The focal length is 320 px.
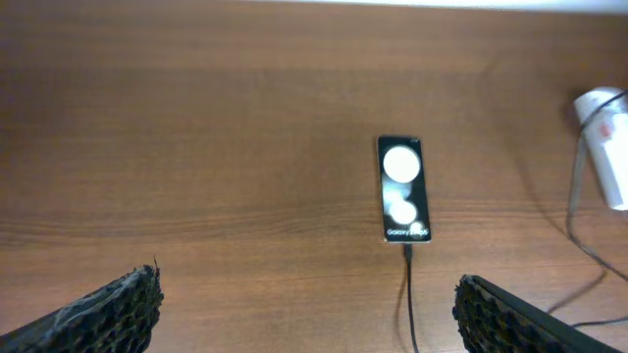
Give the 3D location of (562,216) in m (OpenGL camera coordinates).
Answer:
(0.394, -0.062, -0.502)

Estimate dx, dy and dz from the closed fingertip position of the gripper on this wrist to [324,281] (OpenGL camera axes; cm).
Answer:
(1.4, -10.8, -33.7)

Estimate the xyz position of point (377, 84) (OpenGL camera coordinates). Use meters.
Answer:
(0.106, 0.157, -0.539)

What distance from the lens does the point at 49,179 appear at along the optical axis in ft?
1.423

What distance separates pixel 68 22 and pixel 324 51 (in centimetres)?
42.0

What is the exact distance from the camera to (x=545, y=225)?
0.493 metres

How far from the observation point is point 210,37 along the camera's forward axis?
53.2 cm

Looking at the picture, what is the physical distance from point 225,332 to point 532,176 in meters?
0.522

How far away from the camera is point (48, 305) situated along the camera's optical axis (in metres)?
0.388

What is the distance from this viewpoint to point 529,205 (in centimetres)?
50.1

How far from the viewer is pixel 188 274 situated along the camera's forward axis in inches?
16.39

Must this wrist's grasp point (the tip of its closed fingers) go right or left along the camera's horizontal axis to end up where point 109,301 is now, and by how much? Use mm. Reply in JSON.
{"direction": "left", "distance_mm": 47}

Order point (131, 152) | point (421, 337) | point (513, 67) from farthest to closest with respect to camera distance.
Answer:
point (513, 67) > point (131, 152) > point (421, 337)

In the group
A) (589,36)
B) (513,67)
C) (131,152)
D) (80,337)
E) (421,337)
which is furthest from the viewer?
(589,36)

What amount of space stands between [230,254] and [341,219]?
0.163m

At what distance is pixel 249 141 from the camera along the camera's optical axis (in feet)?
1.584

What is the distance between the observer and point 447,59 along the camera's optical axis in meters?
0.572

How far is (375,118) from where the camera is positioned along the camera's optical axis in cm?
51.9

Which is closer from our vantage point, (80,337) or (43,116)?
(80,337)

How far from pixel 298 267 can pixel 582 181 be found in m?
0.489

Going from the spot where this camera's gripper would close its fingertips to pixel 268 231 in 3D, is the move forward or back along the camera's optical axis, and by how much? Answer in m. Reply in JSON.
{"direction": "forward", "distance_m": 0.350}

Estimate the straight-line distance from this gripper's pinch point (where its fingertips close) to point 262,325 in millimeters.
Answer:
355

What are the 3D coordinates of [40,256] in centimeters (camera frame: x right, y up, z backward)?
(-35.1, -10.1, -40.4)

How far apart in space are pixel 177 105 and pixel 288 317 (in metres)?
0.351

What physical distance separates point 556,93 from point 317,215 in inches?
19.66

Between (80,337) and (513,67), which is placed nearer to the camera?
(80,337)

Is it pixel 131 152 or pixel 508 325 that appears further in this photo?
pixel 131 152
